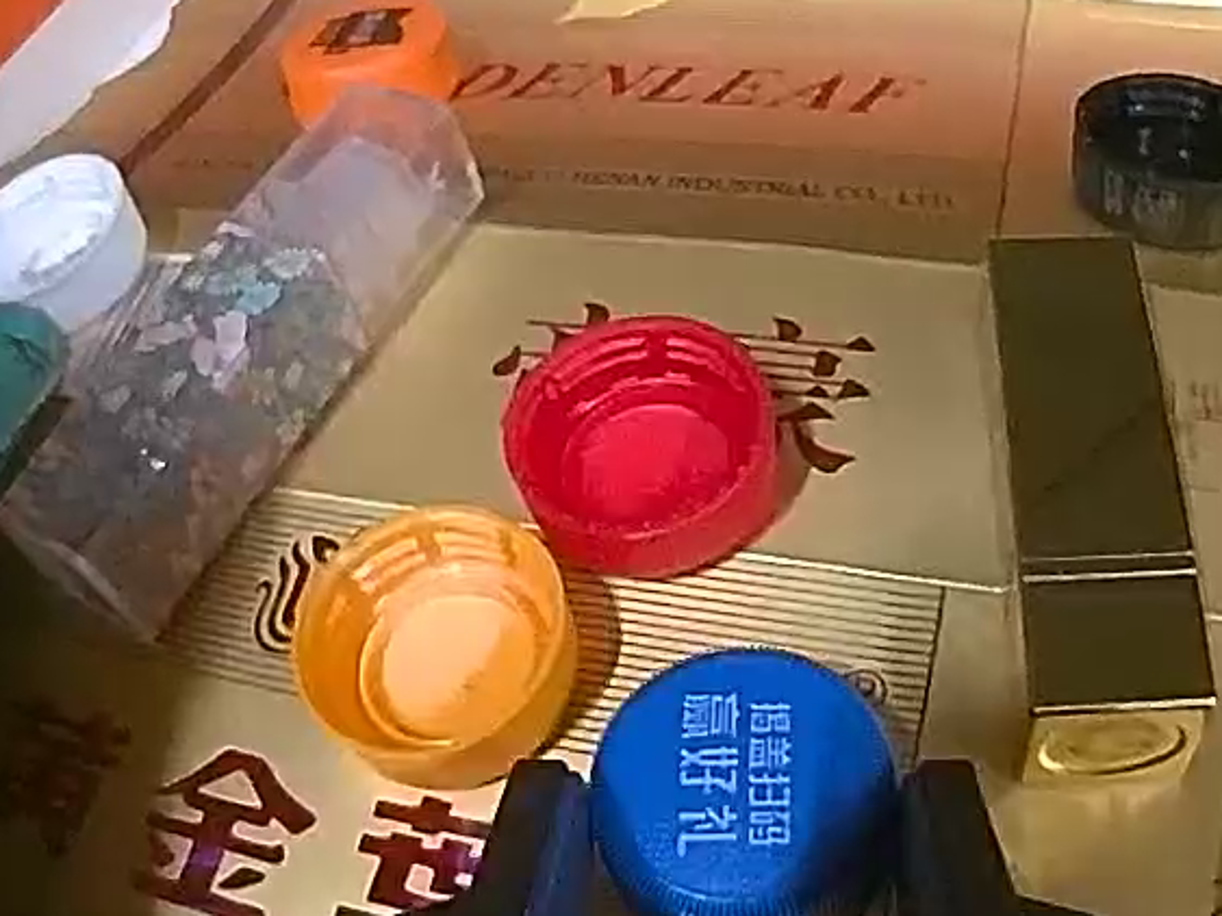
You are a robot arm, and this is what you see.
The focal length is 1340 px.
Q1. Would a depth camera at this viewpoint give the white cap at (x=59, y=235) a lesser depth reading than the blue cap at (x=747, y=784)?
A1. no

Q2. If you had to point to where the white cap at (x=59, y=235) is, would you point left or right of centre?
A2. left

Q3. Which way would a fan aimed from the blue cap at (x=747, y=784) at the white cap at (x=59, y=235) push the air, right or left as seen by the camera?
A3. left

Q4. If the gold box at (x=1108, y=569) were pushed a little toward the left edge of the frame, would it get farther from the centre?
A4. no

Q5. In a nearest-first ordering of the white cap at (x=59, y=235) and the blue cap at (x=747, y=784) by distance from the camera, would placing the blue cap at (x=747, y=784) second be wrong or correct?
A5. wrong

